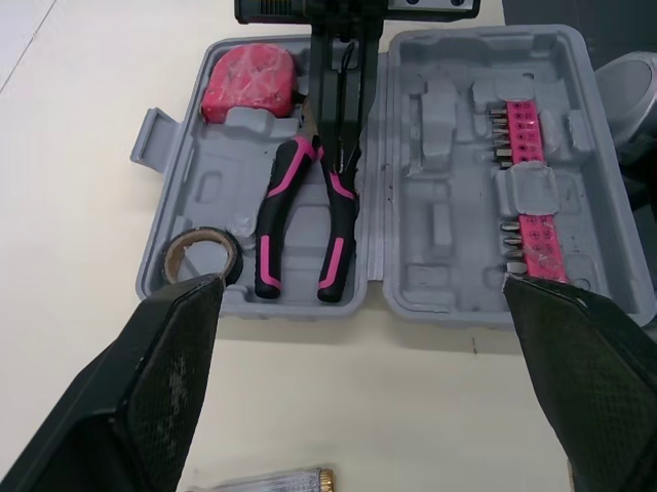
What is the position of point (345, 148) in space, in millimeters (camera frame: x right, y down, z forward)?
(8, -53, 214)

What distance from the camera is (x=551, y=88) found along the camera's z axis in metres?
0.247

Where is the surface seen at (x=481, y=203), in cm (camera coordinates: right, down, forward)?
(8.3, -2.4, 22.1)

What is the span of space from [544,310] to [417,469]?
0.419 feet

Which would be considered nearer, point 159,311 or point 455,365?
point 159,311

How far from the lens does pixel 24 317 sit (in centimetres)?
23.4

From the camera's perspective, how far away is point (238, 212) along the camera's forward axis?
0.759 feet

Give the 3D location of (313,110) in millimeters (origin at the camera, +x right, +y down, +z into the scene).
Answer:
(-9, -71, 209)

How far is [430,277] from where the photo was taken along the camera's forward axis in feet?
0.670

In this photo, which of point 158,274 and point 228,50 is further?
point 228,50

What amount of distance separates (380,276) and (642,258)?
122 mm

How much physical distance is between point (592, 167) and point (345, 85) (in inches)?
5.50

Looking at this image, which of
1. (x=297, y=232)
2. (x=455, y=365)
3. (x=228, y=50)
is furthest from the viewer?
(x=228, y=50)

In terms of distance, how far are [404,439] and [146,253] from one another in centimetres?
16.2

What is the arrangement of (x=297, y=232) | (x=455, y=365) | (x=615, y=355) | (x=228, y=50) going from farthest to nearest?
(x=228, y=50) > (x=297, y=232) > (x=455, y=365) > (x=615, y=355)

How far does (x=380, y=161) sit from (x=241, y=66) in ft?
0.409

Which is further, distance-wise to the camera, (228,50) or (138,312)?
(228,50)

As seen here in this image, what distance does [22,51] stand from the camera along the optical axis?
0.359m

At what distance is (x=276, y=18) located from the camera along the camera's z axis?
0.604ft

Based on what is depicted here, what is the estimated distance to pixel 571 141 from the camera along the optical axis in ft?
0.728

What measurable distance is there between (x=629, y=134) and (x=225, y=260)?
1.067 ft

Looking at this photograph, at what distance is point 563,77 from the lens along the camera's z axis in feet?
0.813

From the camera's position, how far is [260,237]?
8.51 inches
